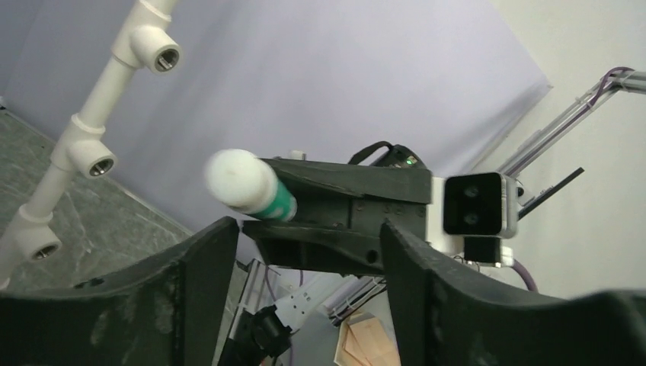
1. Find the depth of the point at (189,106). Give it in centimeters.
Close to 76.6 centimeters.
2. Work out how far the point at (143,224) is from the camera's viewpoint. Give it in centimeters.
Its depth is about 75.8 centimeters.
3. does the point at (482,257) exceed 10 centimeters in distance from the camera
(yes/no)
yes
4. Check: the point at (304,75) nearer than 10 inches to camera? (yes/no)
no
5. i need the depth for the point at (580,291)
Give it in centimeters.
I'd say 122.0 centimeters.
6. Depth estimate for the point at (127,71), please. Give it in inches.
That's 13.4 inches.
